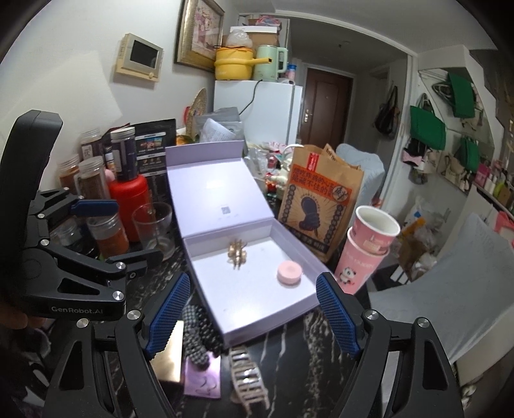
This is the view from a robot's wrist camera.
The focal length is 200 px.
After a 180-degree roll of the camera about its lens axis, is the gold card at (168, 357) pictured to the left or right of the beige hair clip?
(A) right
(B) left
(A)

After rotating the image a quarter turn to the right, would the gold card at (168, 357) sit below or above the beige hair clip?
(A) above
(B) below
(A)

